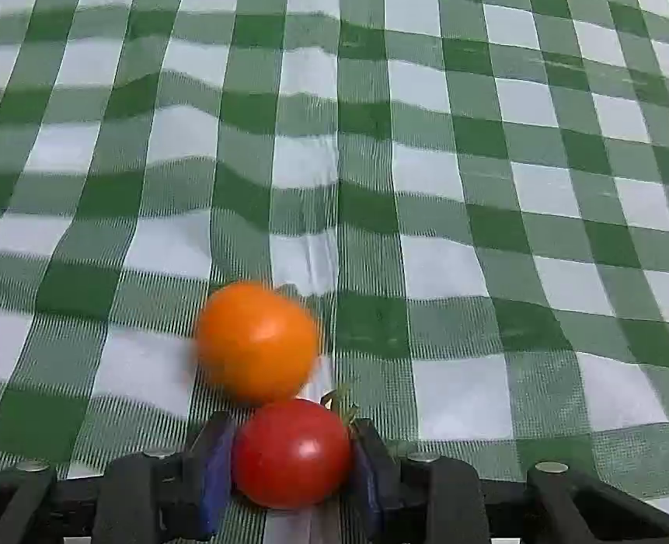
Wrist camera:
Question: 45 cm: is pixel x=653, y=116 farther than that from the camera?
Answer: no

Question: How far back from the lens is pixel x=413, y=14? Measure in centimeters.
Answer: 30.5 cm

Question: What depth does the camera see pixel x=315, y=151 at? Measure in centimeters.
Answer: 24.8 cm

